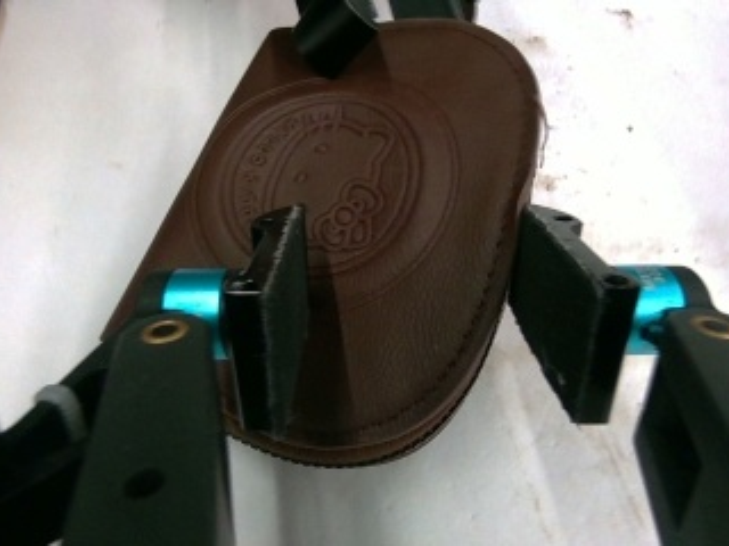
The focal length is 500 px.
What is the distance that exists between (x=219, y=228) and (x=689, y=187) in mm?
156

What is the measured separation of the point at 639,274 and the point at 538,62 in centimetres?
14.3

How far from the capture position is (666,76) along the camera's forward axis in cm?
19.8

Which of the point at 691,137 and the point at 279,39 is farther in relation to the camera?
the point at 691,137

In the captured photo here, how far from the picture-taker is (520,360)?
134 millimetres

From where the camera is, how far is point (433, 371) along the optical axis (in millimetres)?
89

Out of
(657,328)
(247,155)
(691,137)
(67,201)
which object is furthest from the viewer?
(691,137)

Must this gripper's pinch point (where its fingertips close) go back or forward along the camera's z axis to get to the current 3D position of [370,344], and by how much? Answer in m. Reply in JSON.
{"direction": "back", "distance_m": 0.019}

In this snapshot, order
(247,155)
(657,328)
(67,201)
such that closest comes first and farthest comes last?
1. (657,328)
2. (247,155)
3. (67,201)

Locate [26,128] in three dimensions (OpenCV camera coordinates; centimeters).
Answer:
(-11.7, -5.0, 17.0)

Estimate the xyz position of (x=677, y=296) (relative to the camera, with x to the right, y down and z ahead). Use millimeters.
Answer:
(51, 4, 80)

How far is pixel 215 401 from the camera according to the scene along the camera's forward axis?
0.06 meters

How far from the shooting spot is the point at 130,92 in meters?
0.18

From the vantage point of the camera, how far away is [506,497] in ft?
0.38

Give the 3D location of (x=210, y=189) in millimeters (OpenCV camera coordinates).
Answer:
(-37, -20, 119)

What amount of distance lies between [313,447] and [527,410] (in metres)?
0.06

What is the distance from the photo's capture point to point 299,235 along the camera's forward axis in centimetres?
9.7

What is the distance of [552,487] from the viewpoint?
0.387ft

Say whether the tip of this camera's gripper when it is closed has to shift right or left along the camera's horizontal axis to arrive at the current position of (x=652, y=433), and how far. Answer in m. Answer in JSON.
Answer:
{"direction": "right", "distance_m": 0.033}

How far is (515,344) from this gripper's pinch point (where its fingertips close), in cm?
4.1

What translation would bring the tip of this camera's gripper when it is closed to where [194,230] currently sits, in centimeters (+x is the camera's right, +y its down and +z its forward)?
(-5.0, -1.8, 0.4)

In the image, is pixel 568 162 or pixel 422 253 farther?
pixel 568 162

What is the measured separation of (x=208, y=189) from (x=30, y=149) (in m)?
0.09

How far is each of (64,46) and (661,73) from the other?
0.778 feet

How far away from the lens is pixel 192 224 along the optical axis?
0.383ft

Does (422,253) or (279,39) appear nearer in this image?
(422,253)
